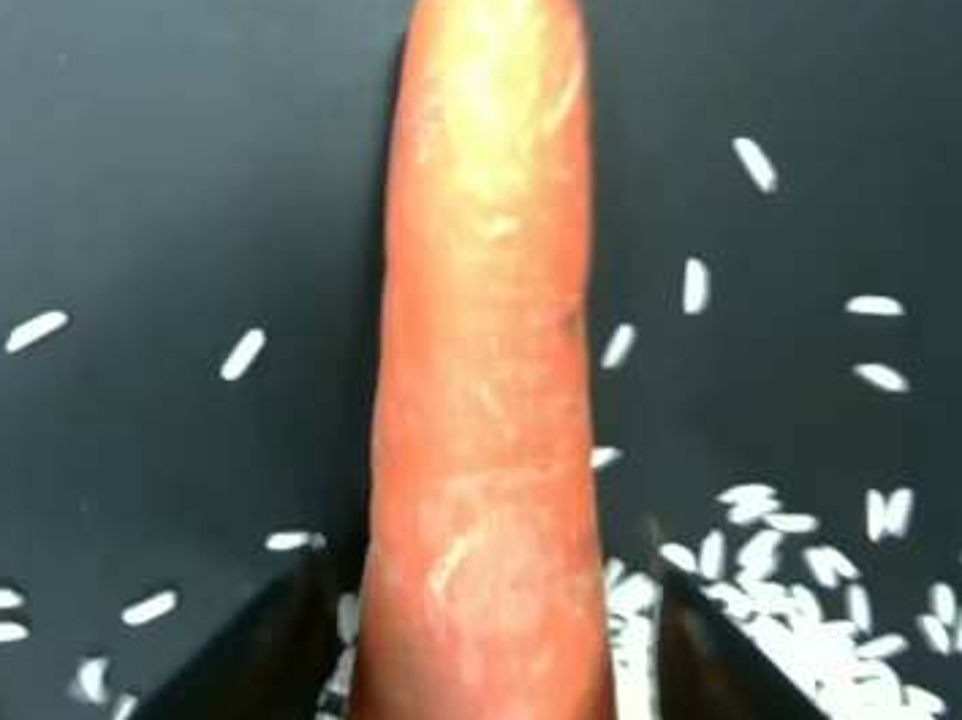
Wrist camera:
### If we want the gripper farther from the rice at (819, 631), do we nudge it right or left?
left

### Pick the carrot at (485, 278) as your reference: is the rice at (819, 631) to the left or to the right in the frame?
right

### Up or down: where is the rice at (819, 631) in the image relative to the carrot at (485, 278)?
down

